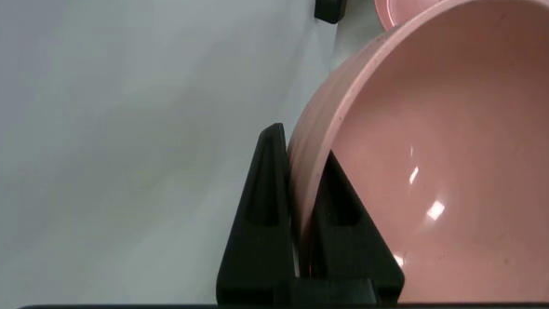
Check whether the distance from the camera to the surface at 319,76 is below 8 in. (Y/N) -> N.
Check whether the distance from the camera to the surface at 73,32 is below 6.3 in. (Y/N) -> Y.
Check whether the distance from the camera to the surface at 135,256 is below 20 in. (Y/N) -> Y.
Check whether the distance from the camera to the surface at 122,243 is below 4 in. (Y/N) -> N.
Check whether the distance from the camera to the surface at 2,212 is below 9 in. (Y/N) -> Y.
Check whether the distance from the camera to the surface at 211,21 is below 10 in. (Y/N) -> Y.
